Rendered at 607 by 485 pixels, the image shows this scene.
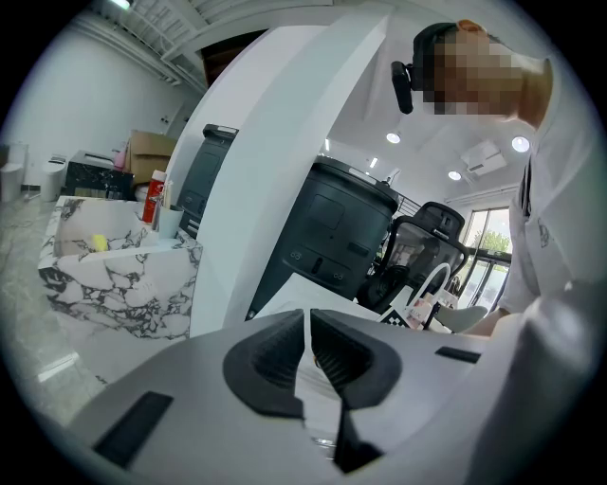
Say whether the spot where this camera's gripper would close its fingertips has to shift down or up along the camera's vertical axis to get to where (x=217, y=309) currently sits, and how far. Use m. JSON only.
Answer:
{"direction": "down", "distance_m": 0.195}

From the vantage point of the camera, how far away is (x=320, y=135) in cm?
47.4

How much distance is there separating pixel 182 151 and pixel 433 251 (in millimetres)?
1657

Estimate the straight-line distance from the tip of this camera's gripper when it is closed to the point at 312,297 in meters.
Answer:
0.406

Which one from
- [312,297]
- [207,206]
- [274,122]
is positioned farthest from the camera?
[312,297]

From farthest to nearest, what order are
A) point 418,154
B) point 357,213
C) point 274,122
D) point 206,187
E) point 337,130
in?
point 337,130 → point 418,154 → point 206,187 → point 357,213 → point 274,122

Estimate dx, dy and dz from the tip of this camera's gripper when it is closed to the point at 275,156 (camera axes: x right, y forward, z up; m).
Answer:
(-0.082, 0.248, 0.283)

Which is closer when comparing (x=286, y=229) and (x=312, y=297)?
(x=312, y=297)

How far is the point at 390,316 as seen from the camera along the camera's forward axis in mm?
224

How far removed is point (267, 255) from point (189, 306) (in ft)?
1.273

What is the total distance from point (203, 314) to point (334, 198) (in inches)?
28.74

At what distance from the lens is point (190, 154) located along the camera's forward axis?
2.393 ft

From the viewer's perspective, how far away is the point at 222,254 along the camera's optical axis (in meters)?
0.413

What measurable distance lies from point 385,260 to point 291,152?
0.808 metres

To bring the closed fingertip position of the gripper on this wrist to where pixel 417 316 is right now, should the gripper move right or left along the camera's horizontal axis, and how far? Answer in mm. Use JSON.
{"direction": "right", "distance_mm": 402}

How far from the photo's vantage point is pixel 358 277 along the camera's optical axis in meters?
0.663

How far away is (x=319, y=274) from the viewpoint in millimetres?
660

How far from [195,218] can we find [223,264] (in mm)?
519

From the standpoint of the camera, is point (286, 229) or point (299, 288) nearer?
point (299, 288)

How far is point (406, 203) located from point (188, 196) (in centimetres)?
661.7

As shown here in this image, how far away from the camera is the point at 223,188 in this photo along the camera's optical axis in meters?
0.396

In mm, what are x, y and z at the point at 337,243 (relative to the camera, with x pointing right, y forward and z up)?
(158, 638, -18)

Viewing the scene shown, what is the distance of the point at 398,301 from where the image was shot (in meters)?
0.710

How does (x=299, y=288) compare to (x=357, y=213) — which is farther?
(x=357, y=213)

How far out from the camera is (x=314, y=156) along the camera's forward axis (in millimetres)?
538

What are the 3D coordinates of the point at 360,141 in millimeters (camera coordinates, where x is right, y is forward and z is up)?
(2321, 4804, 3916)

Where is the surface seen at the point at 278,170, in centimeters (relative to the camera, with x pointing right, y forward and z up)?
(-6.4, 36.0, 18.8)
